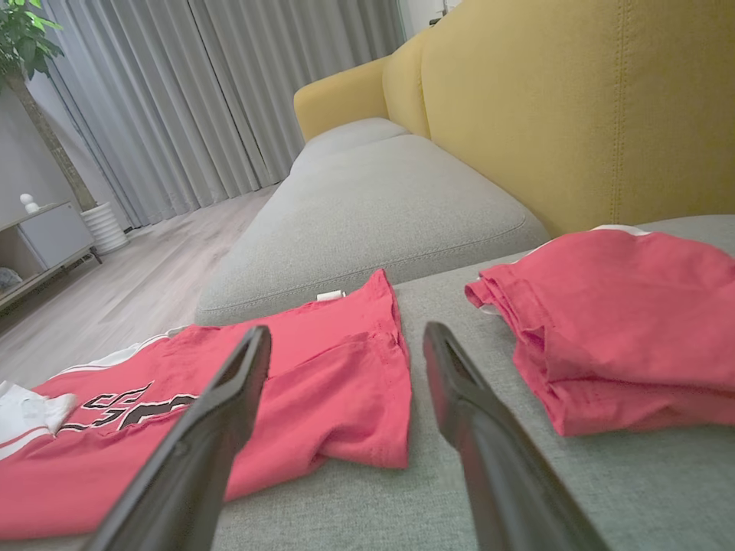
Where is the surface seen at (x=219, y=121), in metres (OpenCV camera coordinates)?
(-1.299, -1.350, 3.318)

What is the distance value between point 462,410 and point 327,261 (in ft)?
1.58

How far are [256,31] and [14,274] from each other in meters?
2.50

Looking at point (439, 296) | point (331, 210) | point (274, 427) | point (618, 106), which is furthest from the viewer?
point (331, 210)

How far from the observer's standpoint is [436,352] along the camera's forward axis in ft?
0.32

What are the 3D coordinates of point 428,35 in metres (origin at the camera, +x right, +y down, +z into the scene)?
(0.204, -0.813, 1.347)

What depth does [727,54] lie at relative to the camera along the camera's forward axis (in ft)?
1.30

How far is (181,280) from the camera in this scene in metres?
1.78

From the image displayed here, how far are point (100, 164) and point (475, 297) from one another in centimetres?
414.8

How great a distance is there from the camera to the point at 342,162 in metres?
1.17

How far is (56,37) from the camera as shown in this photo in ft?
9.30

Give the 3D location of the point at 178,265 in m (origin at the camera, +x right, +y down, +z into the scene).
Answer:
(-1.059, -0.059, 2.048)

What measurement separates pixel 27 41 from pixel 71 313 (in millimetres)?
1911

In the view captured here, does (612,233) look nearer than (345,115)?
Yes

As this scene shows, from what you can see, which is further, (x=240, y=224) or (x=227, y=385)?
(x=240, y=224)

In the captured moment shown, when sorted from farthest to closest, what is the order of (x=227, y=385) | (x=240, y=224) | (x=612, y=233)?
(x=240, y=224) → (x=612, y=233) → (x=227, y=385)

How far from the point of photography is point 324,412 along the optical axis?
0.674 ft

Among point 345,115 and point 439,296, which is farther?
point 345,115

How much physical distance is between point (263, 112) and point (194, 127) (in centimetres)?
63.5

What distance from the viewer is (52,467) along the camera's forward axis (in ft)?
0.71

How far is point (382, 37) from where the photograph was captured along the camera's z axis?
125.12 inches

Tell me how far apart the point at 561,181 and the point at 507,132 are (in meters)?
0.19

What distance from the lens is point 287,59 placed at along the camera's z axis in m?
3.18
